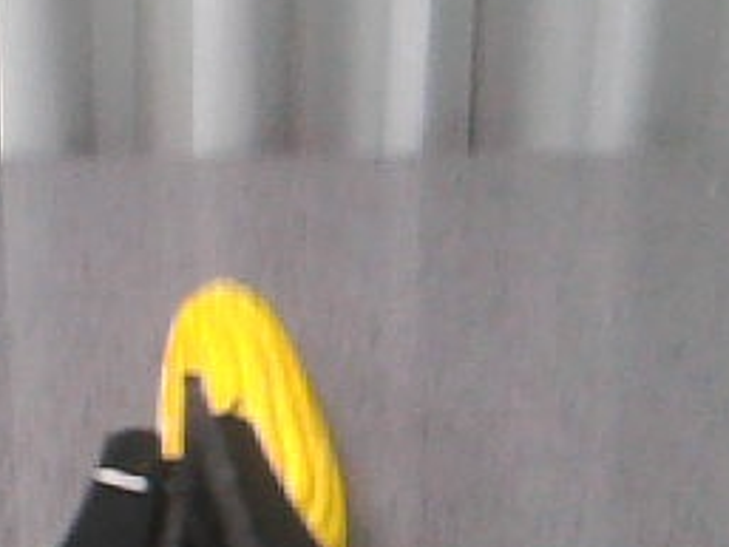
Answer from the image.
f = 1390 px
The spot at [180, 228] and the spot at [92, 355] differ in depth, and the closer of them is the spot at [92, 355].
For the spot at [38, 338] versus the spot at [344, 194], the deeper object is the spot at [344, 194].
Of the spot at [75, 245] and the spot at [571, 137], the more remote from the camera is the spot at [571, 137].
The distance between the camera and the spot at [211, 126] comes out to 773 millimetres.
